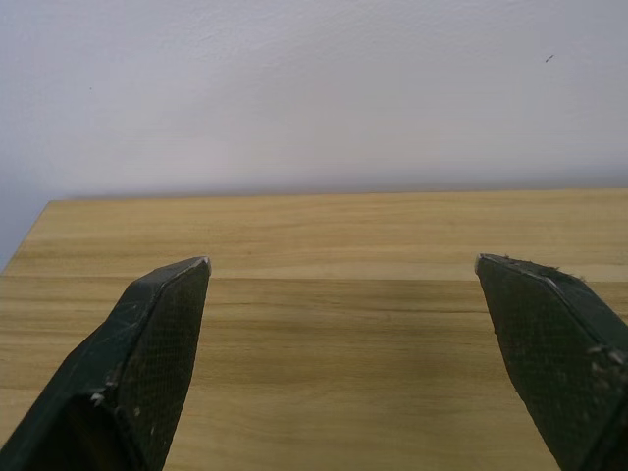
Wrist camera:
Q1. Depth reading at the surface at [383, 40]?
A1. Seen from the camera, the surface at [383, 40] lies at a depth of 6.2 inches.

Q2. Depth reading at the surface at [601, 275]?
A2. Seen from the camera, the surface at [601, 275] lies at a depth of 6.4 inches.

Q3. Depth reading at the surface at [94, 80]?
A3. Seen from the camera, the surface at [94, 80] lies at a depth of 7.0 inches.

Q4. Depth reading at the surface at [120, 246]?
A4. Seen from the camera, the surface at [120, 246] lies at a depth of 8.7 inches.

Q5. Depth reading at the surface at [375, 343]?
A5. Seen from the camera, the surface at [375, 343] lies at a depth of 6.1 inches.

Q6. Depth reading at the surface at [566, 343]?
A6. Seen from the camera, the surface at [566, 343] lies at a depth of 2.6 inches.

